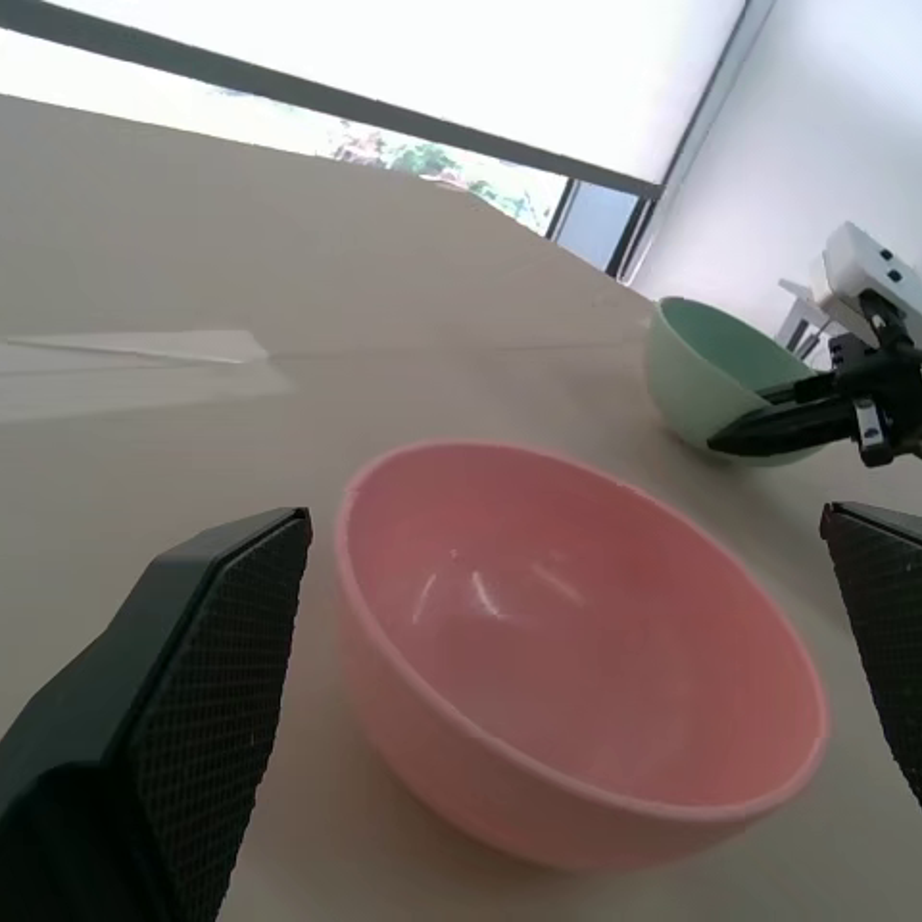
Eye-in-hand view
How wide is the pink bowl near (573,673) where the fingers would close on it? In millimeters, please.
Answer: Around 114 millimeters
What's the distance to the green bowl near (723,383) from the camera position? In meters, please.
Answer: Around 0.420 meters
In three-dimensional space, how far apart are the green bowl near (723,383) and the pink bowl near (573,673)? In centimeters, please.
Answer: Around 22.6 centimeters
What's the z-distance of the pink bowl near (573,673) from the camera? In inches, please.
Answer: Around 9.9 inches
